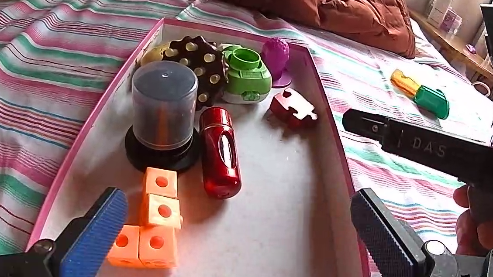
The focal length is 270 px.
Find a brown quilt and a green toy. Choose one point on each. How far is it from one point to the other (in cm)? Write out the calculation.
Brown quilt: pixel (355, 1), depth ≈ 49.4 cm
Green toy: pixel (249, 78), depth ≈ 23.6 cm
Difference in the image plane ≈ 31.2 cm
Depth difference = 49.4 - 23.6 = 25.8 cm
Straight-line distance = sqrt(difference in the image plane^2 + depth difference^2) = sqrt(31.2^2 + 25.8^2) = 40.5 cm
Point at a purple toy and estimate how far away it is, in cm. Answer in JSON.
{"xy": [275, 50], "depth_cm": 28.6}
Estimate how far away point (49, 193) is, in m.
0.12
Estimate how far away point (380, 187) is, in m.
0.22
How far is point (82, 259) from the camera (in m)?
0.07
